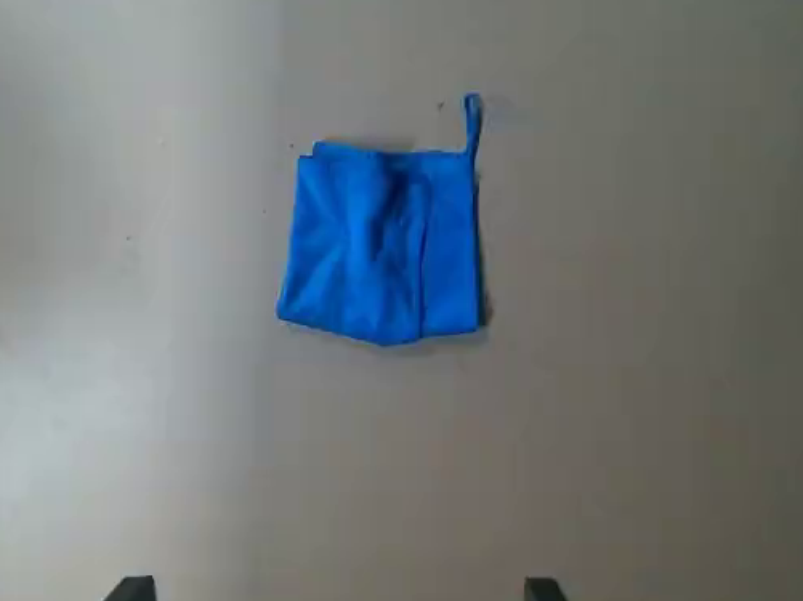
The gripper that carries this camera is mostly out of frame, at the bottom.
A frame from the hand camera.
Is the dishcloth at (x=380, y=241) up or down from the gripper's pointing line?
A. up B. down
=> A. up
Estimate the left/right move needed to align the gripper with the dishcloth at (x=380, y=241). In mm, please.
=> 9 millimeters to the right
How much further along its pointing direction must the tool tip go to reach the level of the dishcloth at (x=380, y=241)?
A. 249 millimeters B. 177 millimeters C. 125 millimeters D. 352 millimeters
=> D. 352 millimeters
